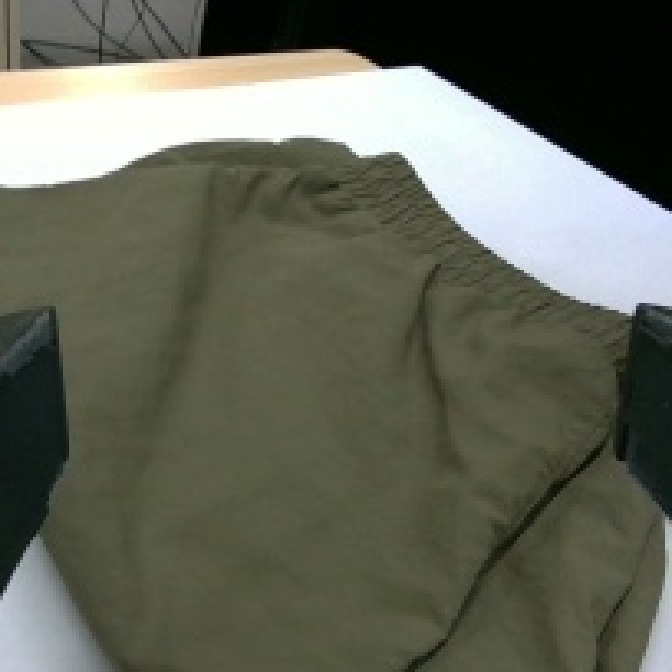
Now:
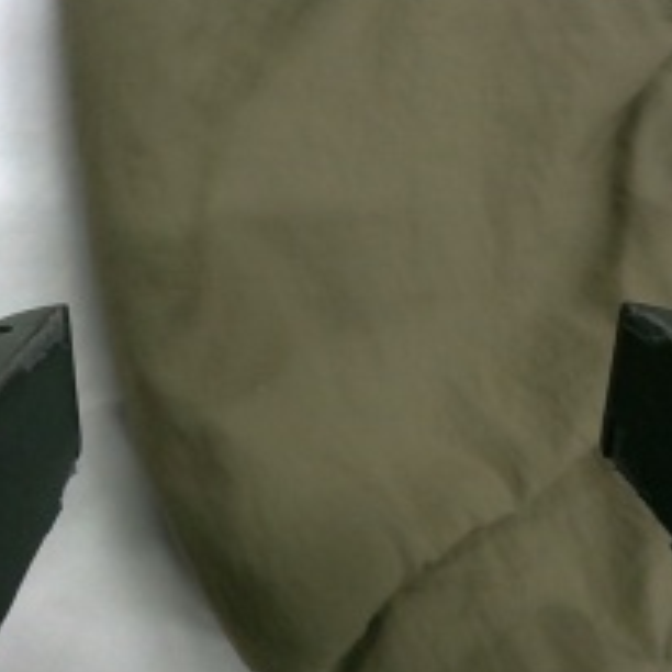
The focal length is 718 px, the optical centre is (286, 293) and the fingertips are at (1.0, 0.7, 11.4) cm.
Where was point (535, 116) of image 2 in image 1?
[349, 371]
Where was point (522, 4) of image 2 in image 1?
[308, 311]
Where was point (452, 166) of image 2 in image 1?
[304, 432]
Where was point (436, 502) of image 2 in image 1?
[370, 657]
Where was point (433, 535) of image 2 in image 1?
out of view
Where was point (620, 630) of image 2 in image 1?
out of view
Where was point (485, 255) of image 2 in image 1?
[356, 475]
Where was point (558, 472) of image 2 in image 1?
[463, 595]
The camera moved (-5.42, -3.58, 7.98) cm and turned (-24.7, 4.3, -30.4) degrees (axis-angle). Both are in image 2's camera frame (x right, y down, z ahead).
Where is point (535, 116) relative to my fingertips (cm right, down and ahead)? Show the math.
Match in image 1: (349, 371)
Lens distortion: small
Corrected for the turn = (349, 371) rotated by (24.7, -4.3, 30.4) degrees = (332, 76)
Parallax in x = 332 − 535 = -203 px
Pixels from centre = 332 − 286 = 46 px
Depth = (focal length × move right − pixels from centre × move ahead) / parallax = (718 × (-5.42) − 46 × 7.98) / (-203) = (-3891.56 − 367.08) / (-203) = -4258.64 / (-203) = 21.0 cm
Right of the camera = (x − centre x) × depth / focal length = (535 − 286) × 21.0 / 718 = 7.3 cm
Down from the camera = (y − centre y) × depth / focal length = (116 − 293) × 21.0 / 718 = -5.2 cm
From the fingertips = (right, down, depth) − fingertips = (7.3, -5.2, 21.0) − (1.0, 0.7, 11.4) = (6.3, -5.9, 9.6) cm
Is that point where the fingertips would close? no
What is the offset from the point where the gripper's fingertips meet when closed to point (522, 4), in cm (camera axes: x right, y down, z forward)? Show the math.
Match in image 1: (308, 311)
Lens distortion: small
Corrected for the turn = (308, 311) rotated by (24.7, -4.3, 30.4) degrees = (328, -5)
Parallax in x = 328 − 522 = -194 px
Pixels from centre = 328 − 286 = 42 px
Depth = (focal length × move right − pixels from centre × move ahead) / parallax = (718 × (-5.42) − 42 × 7.98) / (-194) = (-3891.56 − 335.16) / (-194) = -4226.72 / (-194) = 21.8 cm
Right of the camera = (x − centre x) × depth / focal length = (522 − 286) × 21.8 / 718 = 7.2 cm
Down from the camera = (y − centre y) × depth / focal length = (4 − 293) × 21.8 / 718 = -8.8 cm
From the fingertips = (right, down, depth) − fingertips = (7.2, -8.8, 21.8) − (1.0, 0.7, 11.4) = (6.2, -9.5, 10.4) cm
Is that point where the fingertips would close? no
